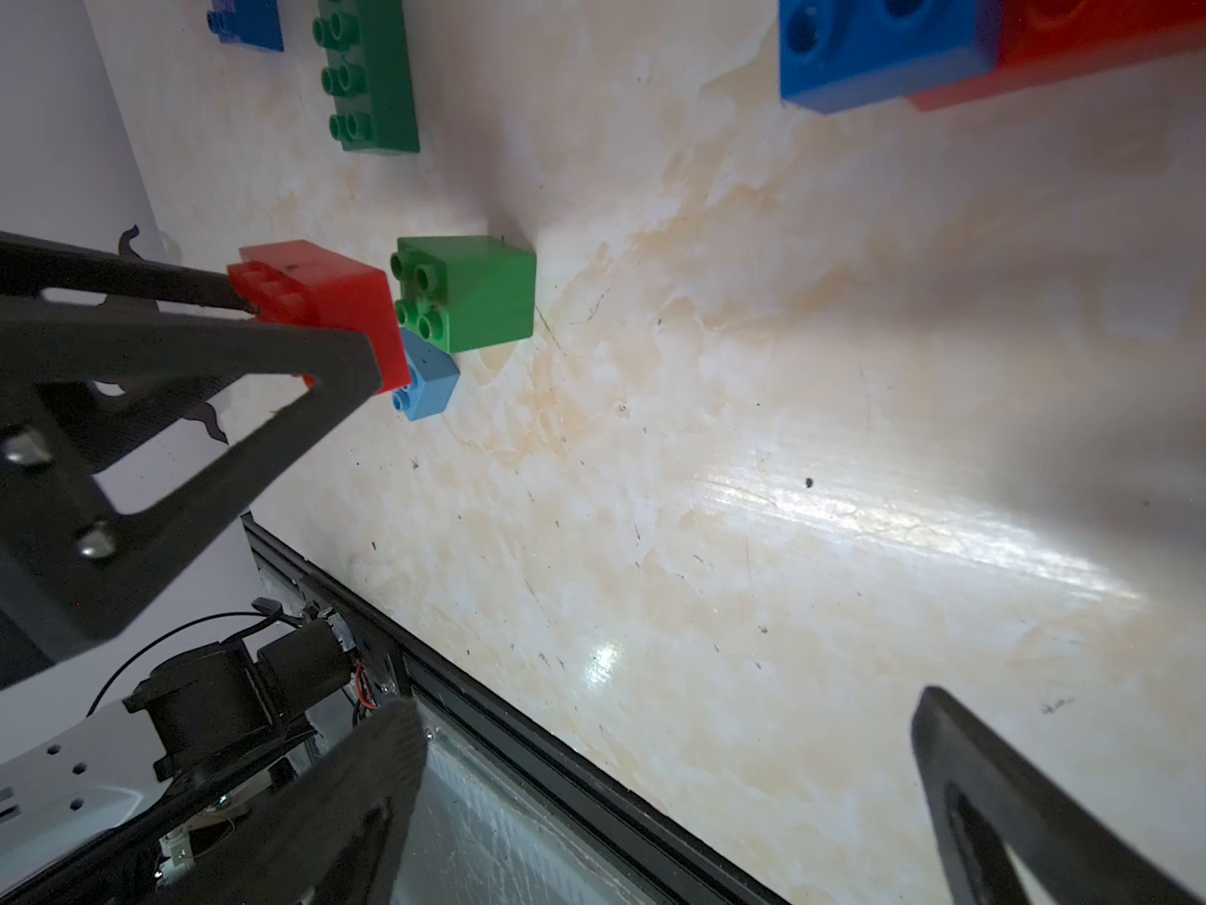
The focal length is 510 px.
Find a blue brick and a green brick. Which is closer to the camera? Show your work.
Blue brick: at (861, 51), depth ≈ 8.4 cm
Green brick: at (465, 306), depth ≈ 18.4 cm
Depths: 8.4 < 18.4
Closer: blue brick
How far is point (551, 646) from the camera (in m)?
0.273
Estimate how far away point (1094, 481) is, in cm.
11.4
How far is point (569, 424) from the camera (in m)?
0.215
